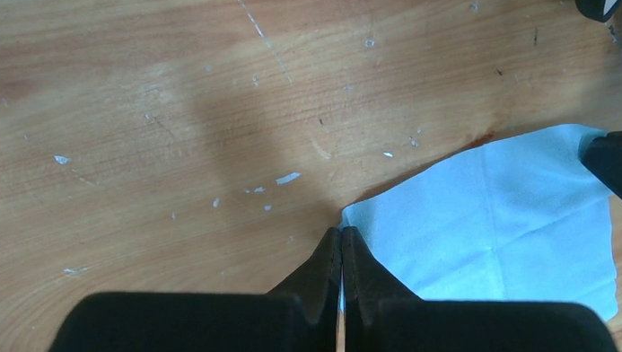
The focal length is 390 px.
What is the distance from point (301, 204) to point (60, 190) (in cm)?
7.8

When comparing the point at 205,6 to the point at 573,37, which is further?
the point at 573,37

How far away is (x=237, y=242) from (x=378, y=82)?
0.077 metres

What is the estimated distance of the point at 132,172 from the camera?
13.1cm

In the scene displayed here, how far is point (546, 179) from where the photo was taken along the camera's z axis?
0.511 ft

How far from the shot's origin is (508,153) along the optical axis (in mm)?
150

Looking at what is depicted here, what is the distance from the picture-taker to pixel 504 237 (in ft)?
0.539

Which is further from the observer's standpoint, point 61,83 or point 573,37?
point 573,37

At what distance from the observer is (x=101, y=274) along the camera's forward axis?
0.463 ft

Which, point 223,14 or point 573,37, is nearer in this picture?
point 223,14

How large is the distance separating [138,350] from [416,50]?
0.126 meters

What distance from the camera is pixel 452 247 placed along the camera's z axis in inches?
6.35

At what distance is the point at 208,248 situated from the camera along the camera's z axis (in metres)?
0.145

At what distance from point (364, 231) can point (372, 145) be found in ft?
0.115

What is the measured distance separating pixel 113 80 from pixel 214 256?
68 mm

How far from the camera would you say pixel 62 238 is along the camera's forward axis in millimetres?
135

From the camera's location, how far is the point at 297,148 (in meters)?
0.137

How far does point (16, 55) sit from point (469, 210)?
161 millimetres

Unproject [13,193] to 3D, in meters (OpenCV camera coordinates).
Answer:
(-0.092, 0.006, 0.127)

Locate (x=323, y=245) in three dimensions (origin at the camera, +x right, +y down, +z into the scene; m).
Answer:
(0.004, 0.021, 0.119)

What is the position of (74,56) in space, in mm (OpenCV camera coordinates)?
(-67, -34, 117)
